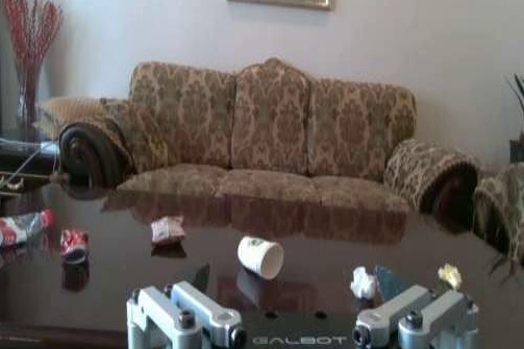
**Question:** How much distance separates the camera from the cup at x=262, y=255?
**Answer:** 79.6 centimeters, roughly.

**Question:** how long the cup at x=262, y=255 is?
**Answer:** It's 11.8 centimeters long.

